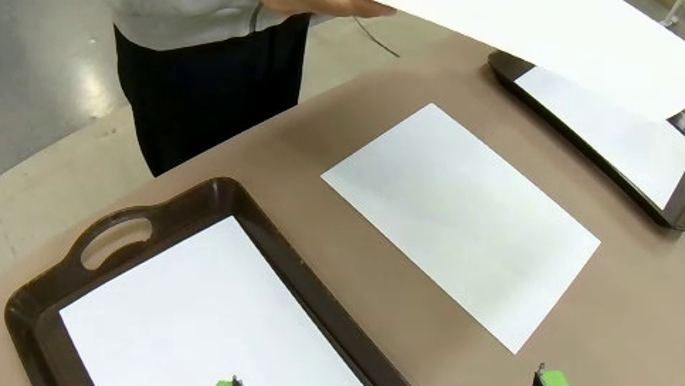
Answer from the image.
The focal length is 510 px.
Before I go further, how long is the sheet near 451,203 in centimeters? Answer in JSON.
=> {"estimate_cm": 29.5}
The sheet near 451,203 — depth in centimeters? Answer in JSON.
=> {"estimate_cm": 60.3}
